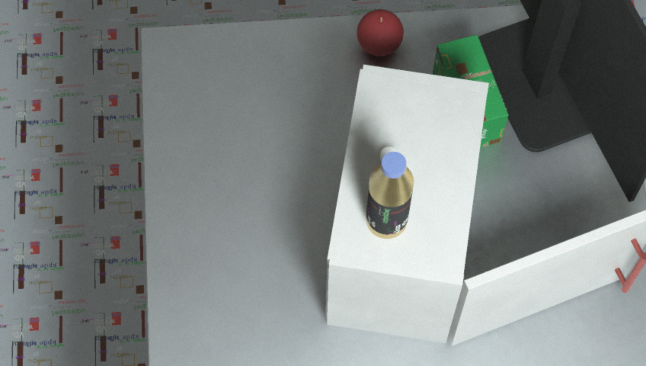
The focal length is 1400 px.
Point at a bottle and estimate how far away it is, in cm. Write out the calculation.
Location: (389, 197)
Opposite edges: (368, 193), (411, 197)
Size in the image = sqrt((411 - 368)^2 + (197 - 193)^2) = 43 px
Physical size ≈ 5.4 cm
Depth = focal length * physical size / size in the image = 1400 * 5.4 / 43 = 175.8 cm
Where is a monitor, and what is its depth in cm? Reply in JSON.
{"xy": [577, 79], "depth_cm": 207.7}
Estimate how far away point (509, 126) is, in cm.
218.6
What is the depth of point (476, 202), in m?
2.132
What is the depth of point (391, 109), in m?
1.922
